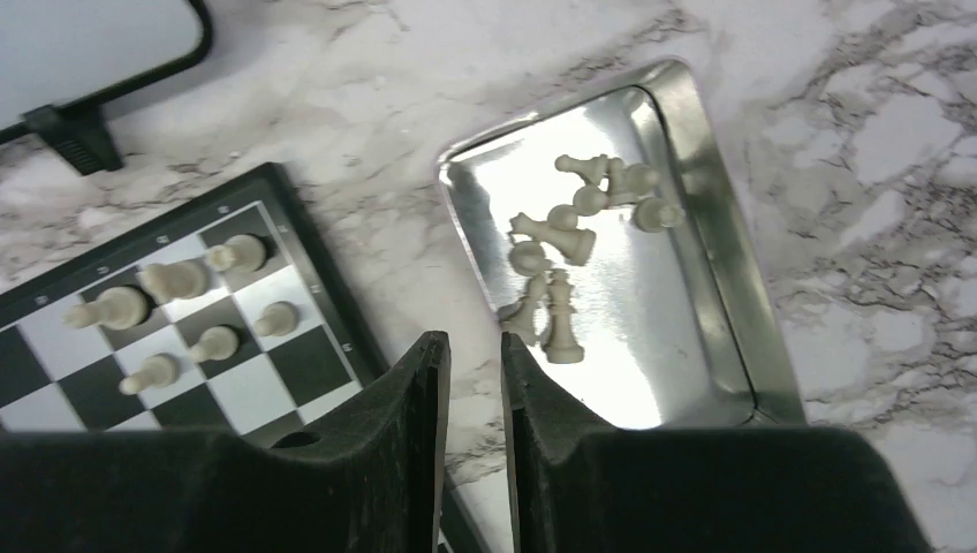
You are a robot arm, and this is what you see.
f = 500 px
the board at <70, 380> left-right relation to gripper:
left
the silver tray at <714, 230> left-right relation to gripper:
right
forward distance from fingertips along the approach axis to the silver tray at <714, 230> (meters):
0.10
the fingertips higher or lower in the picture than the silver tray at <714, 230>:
lower
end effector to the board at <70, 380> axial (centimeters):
3
